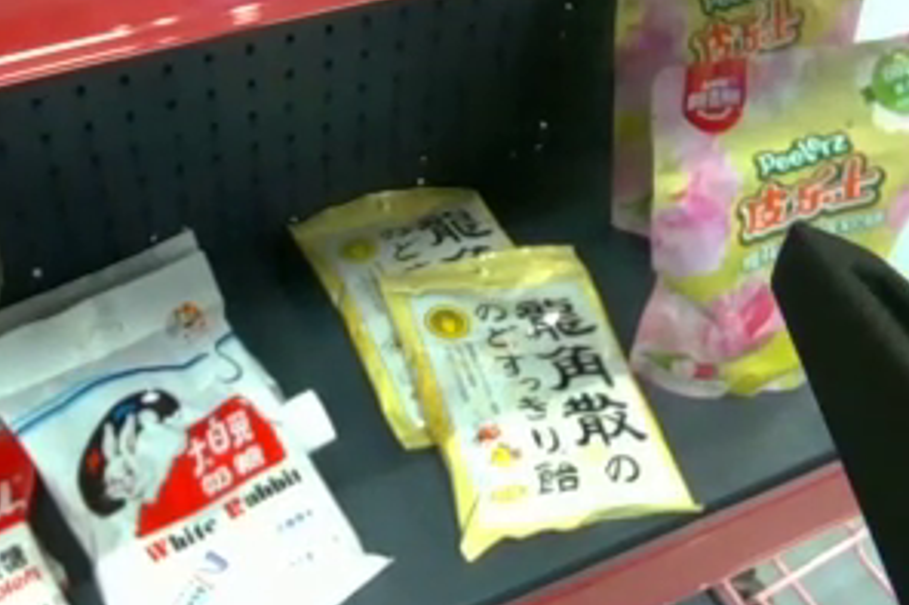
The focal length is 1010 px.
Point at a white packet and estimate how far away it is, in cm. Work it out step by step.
Pixel: (124, 385)
Endpoints: (76, 535), (285, 430)
Size in the image = √((285 − 76)² + (535 − 430)²) = 234 px
Real size ≈ 11.5 cm
Distance from the camera = focal length × real size ÷ size in the image = 1010 × 11.5 ÷ 234 = 49.6 cm
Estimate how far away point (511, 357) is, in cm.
57.7
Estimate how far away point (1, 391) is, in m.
0.53
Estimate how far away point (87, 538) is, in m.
0.50
